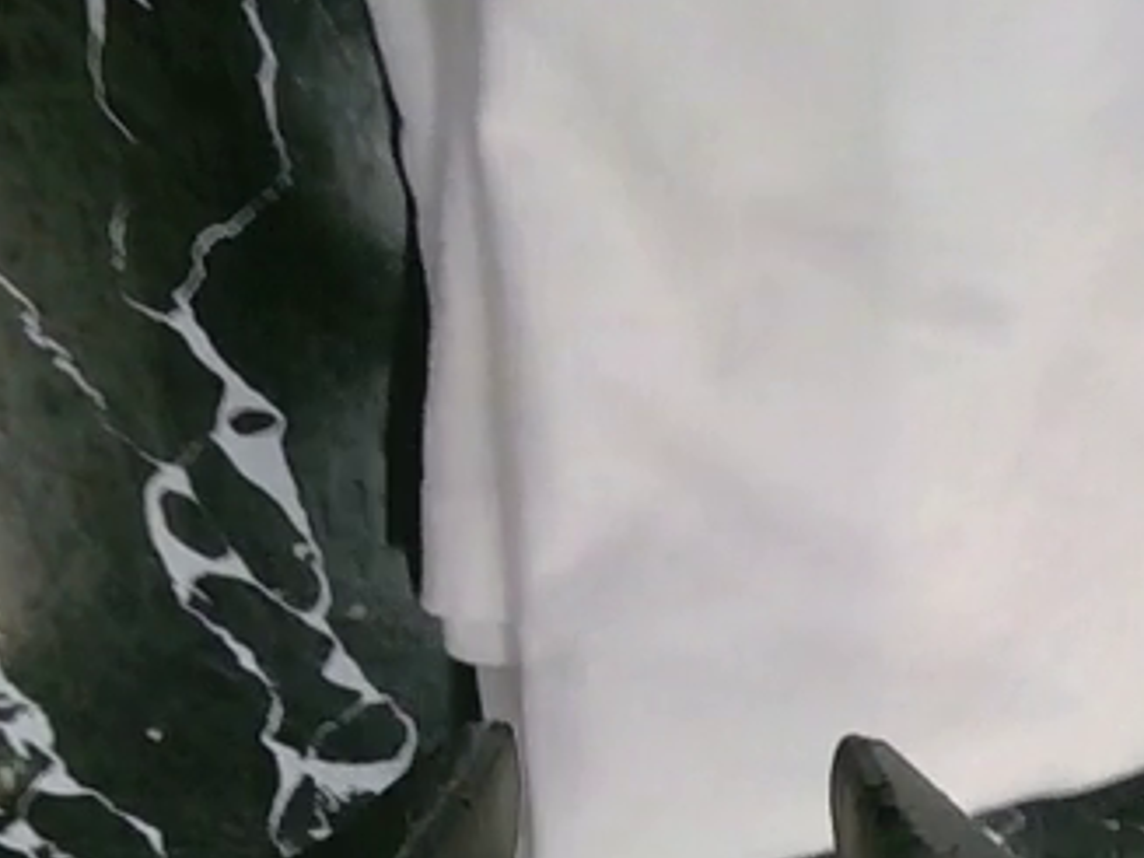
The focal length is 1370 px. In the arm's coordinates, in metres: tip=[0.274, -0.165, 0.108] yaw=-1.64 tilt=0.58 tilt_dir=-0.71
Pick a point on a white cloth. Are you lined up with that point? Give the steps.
White cloth: pixel (1016, 190)
Where the gripper would land: (509, 538)
Offset right in the image ≈ 0.082 m
Offset up in the image ≈ 0.050 m
Image right, in the arm's axes = (cos(yaw), sin(yaw)) = (cos(-1.64), sin(-1.64)) = (-0.069, -0.998)
Image up, in the arm's axes = (-sin(yaw), cos(yaw)) = (0.998, -0.069)
Move = offset right × image right + offset up × image up = 0.082 × (-0.069, -0.998) + 0.050 × (0.998, -0.069) = (0.044, -0.085) m
Target = tip + move = (0.274, -0.165) + (0.044, -0.085) = (0.318, -0.250) m
Distance to move = √(0.044² + (-0.085)²) = 0.096 m
Lined up (within 0.02 m)? 0.096 ≥ 0.02, so no
